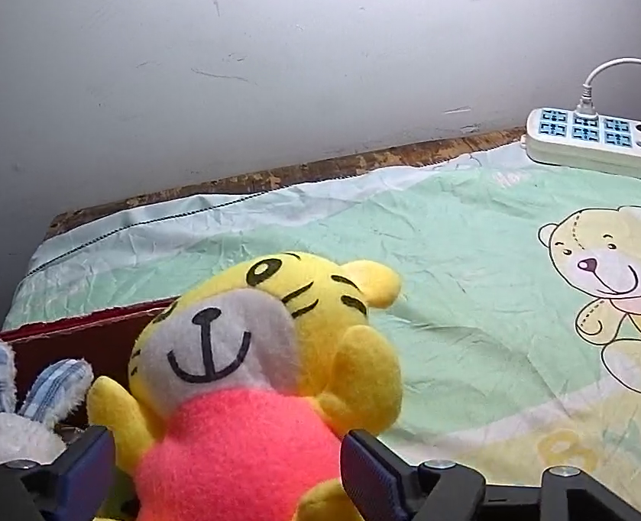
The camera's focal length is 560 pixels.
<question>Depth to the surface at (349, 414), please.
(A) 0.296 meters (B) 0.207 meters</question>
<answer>(B)</answer>
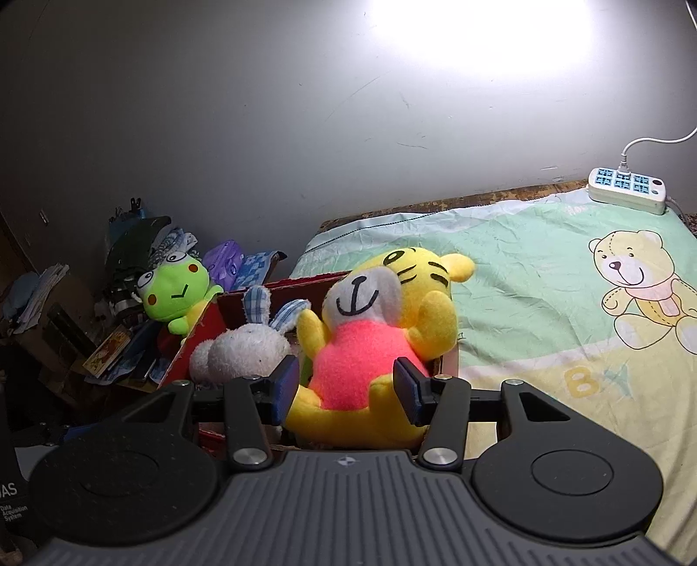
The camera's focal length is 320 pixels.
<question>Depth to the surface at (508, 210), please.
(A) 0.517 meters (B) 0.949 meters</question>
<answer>(A)</answer>
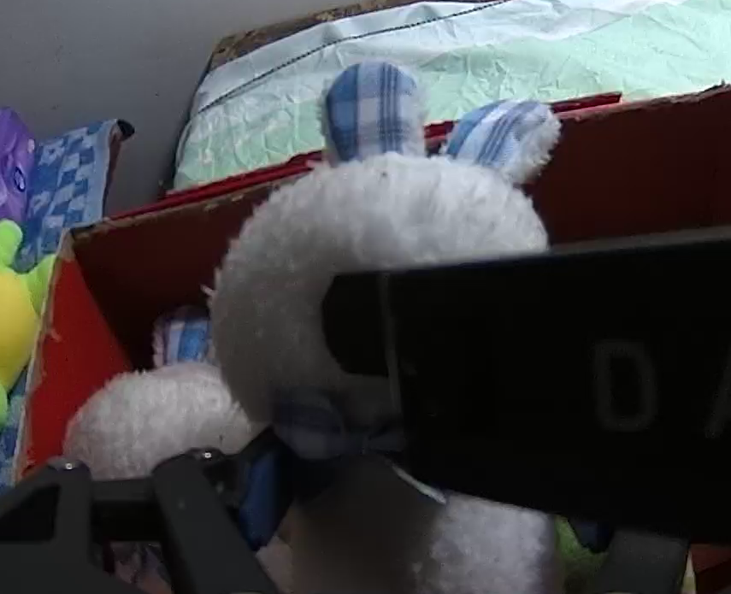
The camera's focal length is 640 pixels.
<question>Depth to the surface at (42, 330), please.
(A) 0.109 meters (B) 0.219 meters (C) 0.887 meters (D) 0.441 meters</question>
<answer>(B)</answer>
